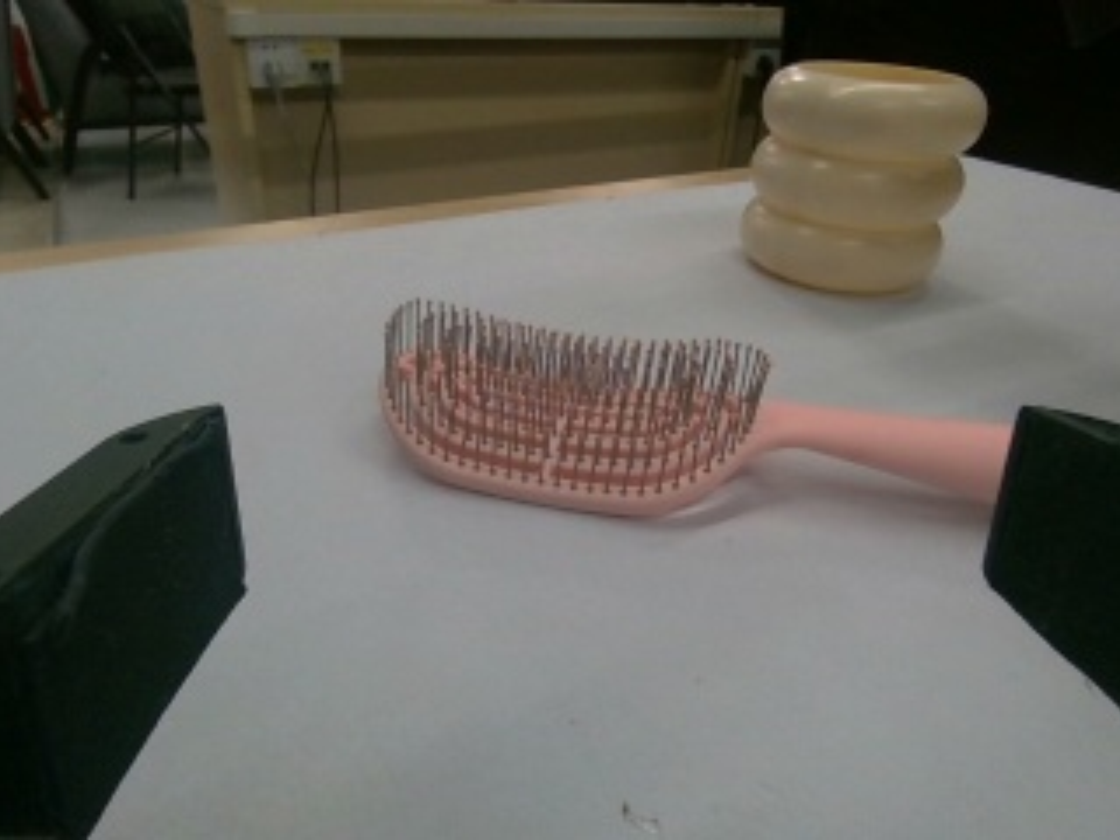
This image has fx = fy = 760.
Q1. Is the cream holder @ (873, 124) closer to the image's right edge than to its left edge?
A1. yes

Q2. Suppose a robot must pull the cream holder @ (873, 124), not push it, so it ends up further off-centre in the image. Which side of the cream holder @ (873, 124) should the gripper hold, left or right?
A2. right

